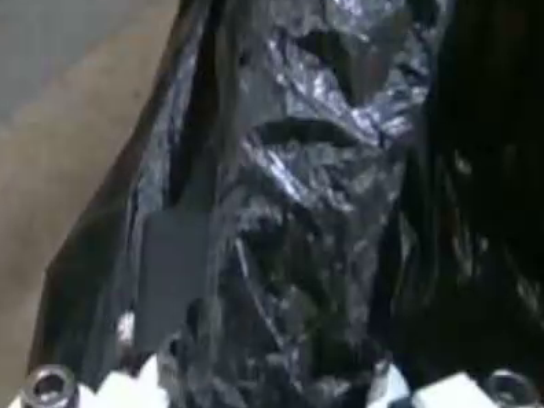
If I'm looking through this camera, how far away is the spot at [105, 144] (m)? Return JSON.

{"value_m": 0.518}

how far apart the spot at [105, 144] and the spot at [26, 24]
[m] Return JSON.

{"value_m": 0.093}

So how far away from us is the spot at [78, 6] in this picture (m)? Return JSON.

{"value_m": 0.501}

